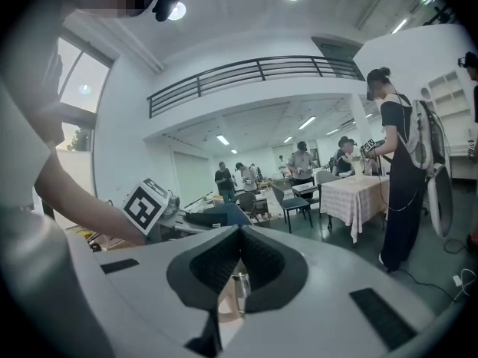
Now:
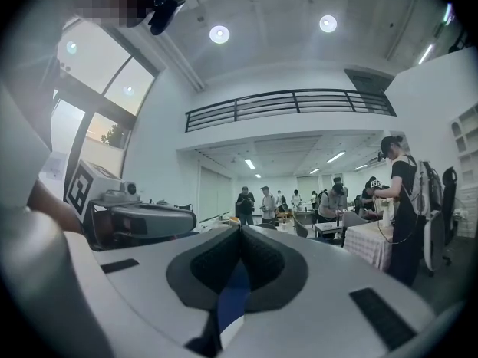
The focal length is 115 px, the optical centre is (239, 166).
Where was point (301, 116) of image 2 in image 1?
[267, 83]
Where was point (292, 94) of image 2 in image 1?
[257, 63]
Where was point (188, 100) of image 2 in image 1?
[148, 84]
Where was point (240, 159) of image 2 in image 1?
[212, 137]
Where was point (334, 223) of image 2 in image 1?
[310, 183]
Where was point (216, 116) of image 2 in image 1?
[180, 95]
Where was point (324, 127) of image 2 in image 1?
[291, 93]
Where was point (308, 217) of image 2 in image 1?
[287, 182]
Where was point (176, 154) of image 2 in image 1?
[145, 143]
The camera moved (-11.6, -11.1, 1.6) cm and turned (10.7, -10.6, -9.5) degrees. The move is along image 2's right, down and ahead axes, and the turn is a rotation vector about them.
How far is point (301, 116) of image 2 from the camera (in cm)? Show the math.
Same point in image 1: (267, 83)
Lens distortion: too large to triangulate
Depth by eye ~ 244.5 cm
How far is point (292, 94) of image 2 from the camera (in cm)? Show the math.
Same point in image 1: (257, 63)
Lens distortion: too large to triangulate
Depth by eye ~ 281.5 cm
